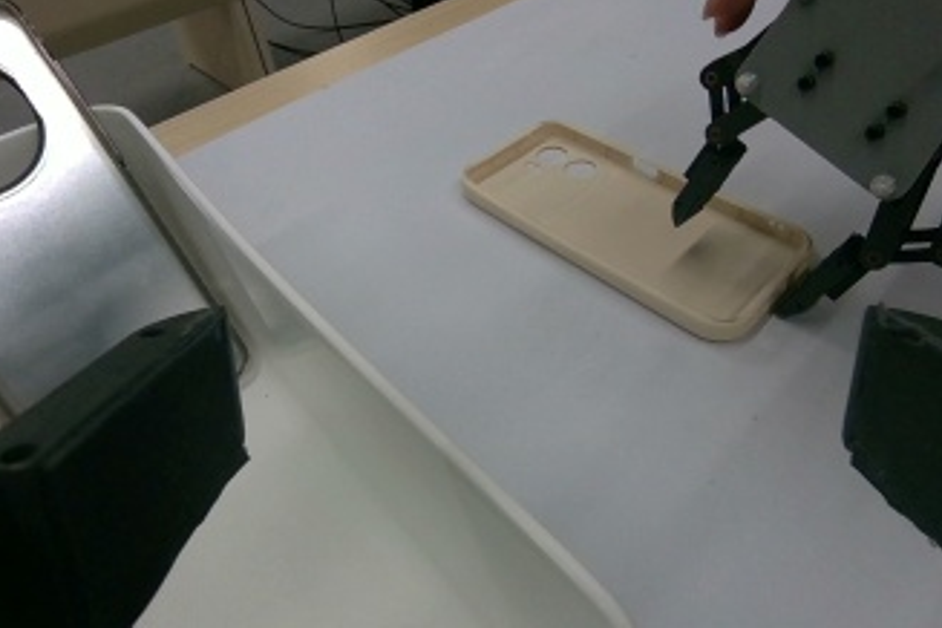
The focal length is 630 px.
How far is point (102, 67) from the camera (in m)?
2.08
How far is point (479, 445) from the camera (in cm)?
23.3
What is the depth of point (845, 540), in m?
0.20
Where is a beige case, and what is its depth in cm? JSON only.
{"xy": [563, 185], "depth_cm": 34.6}
